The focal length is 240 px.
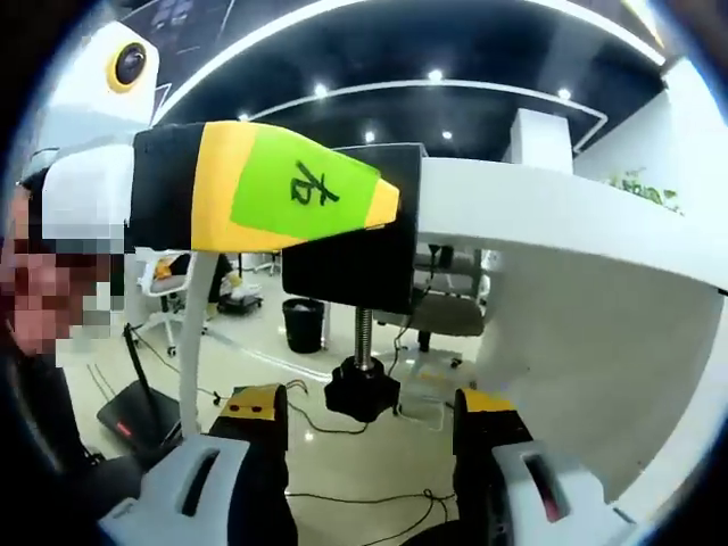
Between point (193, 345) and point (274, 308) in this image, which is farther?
point (274, 308)

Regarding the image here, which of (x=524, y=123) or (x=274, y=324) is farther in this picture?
(x=524, y=123)

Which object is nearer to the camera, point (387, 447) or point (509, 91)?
point (387, 447)

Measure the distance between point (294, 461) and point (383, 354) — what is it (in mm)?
932

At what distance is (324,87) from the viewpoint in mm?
2582

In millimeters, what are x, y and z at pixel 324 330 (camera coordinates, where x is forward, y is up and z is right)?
(1481, -363, -319)

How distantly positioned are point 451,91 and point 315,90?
190.5 centimetres

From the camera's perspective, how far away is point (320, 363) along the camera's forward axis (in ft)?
4.163

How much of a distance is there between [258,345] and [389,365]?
2.755 feet

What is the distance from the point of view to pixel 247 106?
284.0cm

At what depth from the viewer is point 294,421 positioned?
0.777 meters

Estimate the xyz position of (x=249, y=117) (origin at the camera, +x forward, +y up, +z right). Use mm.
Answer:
(3191, 2783, -2232)

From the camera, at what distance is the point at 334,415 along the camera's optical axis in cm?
84.4

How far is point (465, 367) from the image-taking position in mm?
1242

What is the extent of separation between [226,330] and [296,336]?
634 mm

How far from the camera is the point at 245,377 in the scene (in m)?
1.014

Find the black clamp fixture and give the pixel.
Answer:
(353, 262)

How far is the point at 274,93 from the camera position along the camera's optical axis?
8.689 ft
